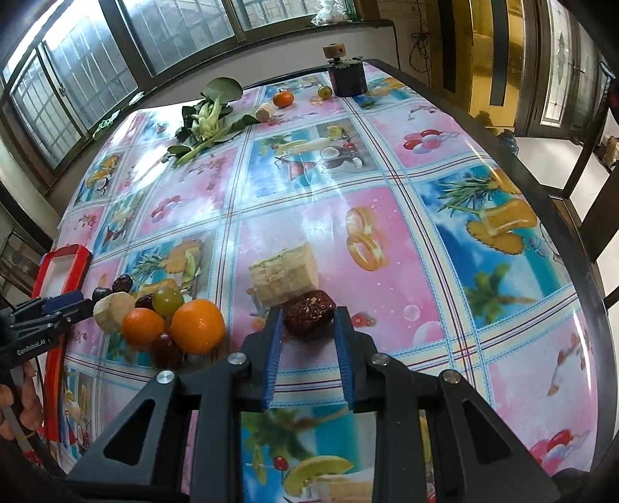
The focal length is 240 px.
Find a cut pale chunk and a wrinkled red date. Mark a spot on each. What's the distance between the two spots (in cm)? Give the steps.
Cut pale chunk: at (284, 276), depth ≈ 12.8 cm
Wrinkled red date: at (310, 314), depth ≈ 12.2 cm
Difference across the image ≈ 2.4 cm
Depth difference = 12.8 - 12.2 = 0.6 cm
Distance = sqrt(difference across the image^2 + depth difference^2) = sqrt(2.4^2 + 0.6^2) = 2.5 cm
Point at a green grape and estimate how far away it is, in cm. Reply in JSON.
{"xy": [168, 301], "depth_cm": 14.6}
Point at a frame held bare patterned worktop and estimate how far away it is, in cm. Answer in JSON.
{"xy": [484, 252], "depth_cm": 12.7}
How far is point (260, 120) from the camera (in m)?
0.314
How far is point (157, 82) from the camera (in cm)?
89.6
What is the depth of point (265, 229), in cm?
18.6
